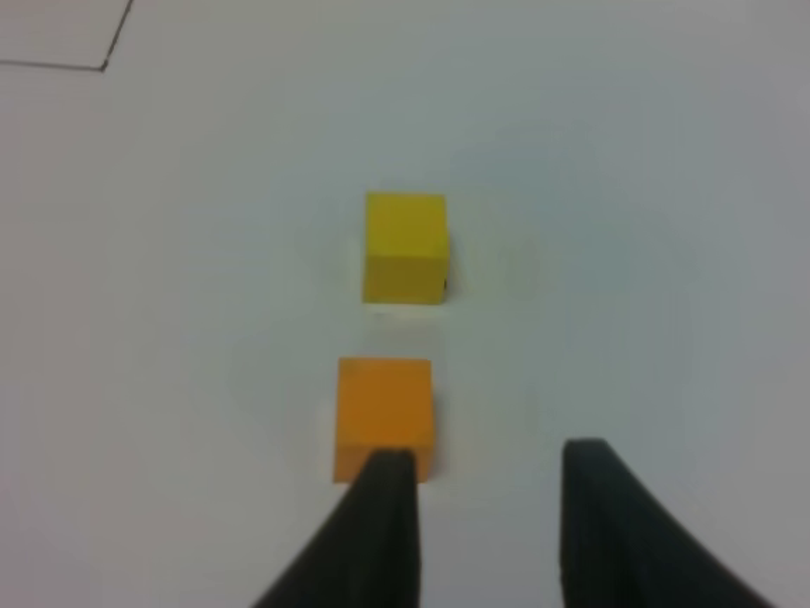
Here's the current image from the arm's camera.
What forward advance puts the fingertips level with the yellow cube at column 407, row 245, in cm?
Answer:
28.0 centimeters
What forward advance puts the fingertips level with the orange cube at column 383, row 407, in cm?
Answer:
20.7 centimeters
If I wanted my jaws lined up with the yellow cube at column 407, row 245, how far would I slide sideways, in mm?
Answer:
left by 16 millimeters
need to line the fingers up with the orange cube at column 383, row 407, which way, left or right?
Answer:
left
